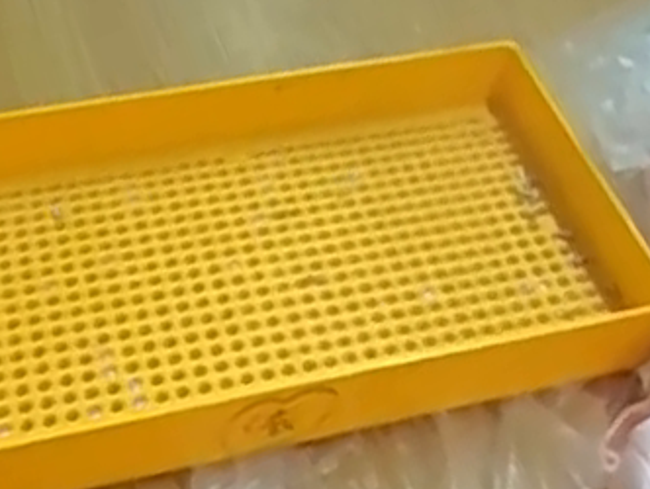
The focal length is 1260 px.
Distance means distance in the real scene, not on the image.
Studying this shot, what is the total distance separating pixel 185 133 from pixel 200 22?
8.18 inches

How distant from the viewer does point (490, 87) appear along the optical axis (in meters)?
0.508

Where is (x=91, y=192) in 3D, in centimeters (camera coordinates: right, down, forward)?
(-8.8, -2.0, 47.2)

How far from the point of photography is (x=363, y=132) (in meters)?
0.503

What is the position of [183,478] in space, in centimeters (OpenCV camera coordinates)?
(-4.4, 7.3, 39.7)

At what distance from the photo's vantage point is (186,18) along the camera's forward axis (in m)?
0.666

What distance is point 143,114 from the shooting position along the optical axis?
47.1 centimetres

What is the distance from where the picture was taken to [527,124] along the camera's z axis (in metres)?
0.489

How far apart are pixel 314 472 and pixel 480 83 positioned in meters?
0.185

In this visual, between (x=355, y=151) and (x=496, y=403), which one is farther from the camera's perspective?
(x=355, y=151)

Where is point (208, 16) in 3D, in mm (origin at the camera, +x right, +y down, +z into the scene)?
(-64, -125, 682)

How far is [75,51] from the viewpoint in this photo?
0.631 meters

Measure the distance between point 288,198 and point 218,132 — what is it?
0.039 metres

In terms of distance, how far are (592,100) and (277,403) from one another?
0.170 metres

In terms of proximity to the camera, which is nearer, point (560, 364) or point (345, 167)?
point (560, 364)

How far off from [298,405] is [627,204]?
155 mm

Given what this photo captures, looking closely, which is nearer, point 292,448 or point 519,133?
point 292,448

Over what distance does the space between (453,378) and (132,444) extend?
102mm

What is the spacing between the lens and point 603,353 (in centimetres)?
41.3

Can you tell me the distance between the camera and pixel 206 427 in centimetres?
38.0

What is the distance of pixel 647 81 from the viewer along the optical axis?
1.452 ft
